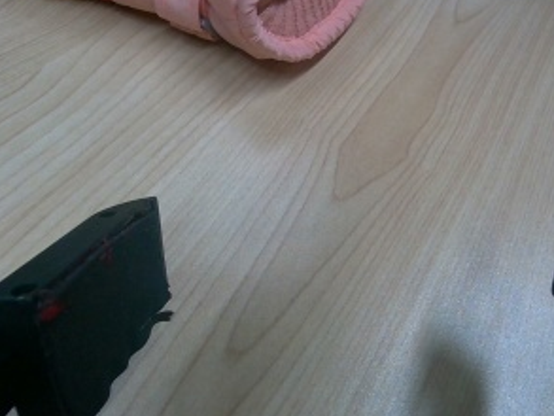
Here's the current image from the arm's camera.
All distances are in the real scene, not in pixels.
distance pixel column 12, row 61 and pixel column 19, row 392 Answer: approx 15.9 cm
How far off is pixel column 314, row 250 from whoever took this picture? Answer: Approximately 12.7 cm.
How much more remote from the camera is pixel column 12, row 61 than pixel column 503, row 282? Answer: 5.8 cm, approximately.
How long would a straight line from pixel column 89, row 180 to pixel column 503, row 282 be? Answer: I get 13.7 cm.
